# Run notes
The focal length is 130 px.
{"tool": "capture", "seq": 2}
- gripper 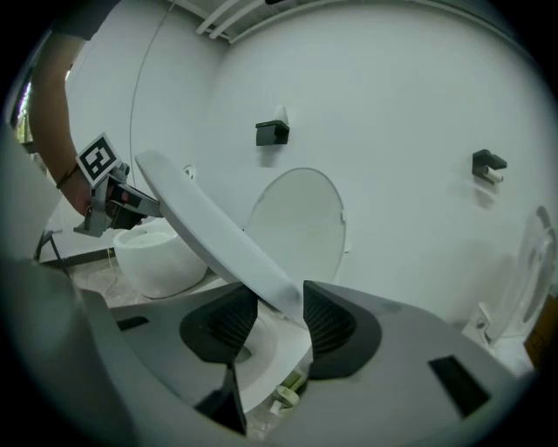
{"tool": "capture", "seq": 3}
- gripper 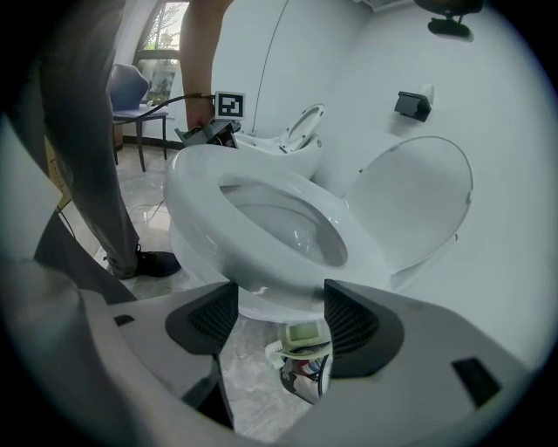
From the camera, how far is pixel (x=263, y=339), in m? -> 0.359
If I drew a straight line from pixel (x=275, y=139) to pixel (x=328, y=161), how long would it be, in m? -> 0.497
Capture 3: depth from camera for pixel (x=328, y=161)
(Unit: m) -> 1.060
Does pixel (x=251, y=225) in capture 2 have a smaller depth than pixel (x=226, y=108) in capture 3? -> No.
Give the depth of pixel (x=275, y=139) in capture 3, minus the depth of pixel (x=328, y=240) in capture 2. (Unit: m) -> 0.661
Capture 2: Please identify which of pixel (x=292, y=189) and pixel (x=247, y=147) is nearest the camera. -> pixel (x=292, y=189)
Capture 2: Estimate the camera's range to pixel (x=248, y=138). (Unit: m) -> 0.856
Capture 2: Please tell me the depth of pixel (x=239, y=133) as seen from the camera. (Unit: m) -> 0.900
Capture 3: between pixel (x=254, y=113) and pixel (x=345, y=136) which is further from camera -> pixel (x=254, y=113)
